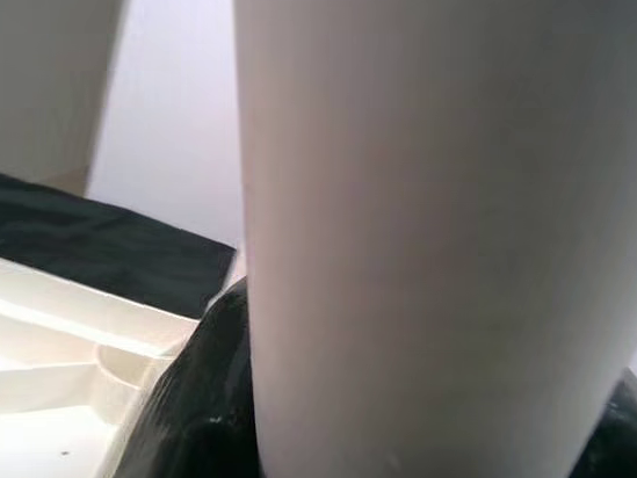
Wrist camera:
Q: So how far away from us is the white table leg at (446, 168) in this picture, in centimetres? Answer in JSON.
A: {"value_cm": 4.7}
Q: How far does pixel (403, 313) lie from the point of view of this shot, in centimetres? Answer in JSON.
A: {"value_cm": 5.4}
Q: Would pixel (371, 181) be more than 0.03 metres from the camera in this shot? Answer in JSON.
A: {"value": true}
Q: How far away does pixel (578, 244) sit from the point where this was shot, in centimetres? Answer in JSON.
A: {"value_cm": 5.1}
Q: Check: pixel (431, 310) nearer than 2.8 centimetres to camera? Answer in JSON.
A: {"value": false}
